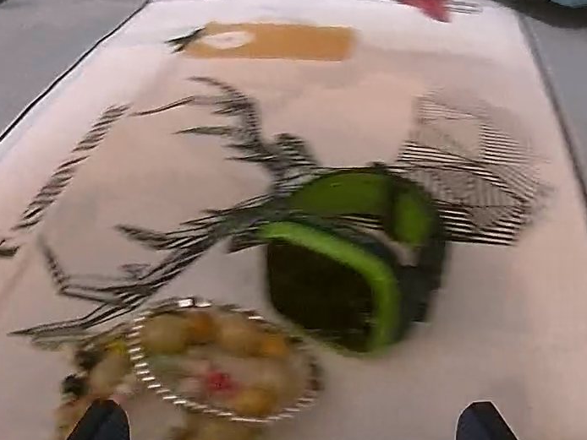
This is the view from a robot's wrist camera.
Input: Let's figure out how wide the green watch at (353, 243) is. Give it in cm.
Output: 5.6 centimeters.
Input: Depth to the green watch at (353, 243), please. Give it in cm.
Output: 14.1 centimeters.
